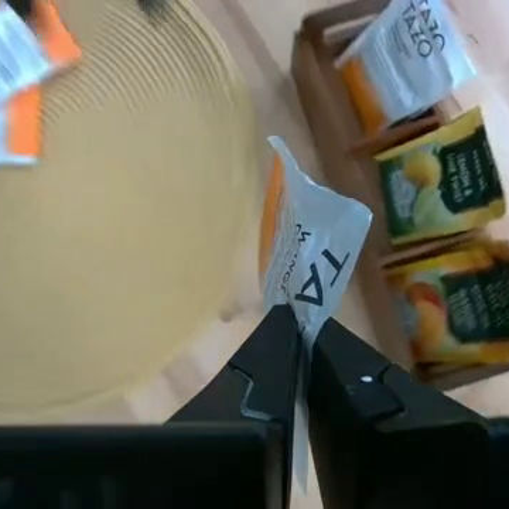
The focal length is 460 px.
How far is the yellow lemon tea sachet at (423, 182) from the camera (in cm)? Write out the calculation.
True span ≈ 7.5 cm
Edges: (384, 194), (494, 162)
Apparent span = √((494 − 384)² + (194 − 162)²) = 115 px
Distance = focal length × true span / apparent span = 460 × 7.5 / 115 = 30.0 cm
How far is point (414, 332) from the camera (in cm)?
29.6
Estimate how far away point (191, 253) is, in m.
0.333
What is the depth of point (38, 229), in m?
0.335
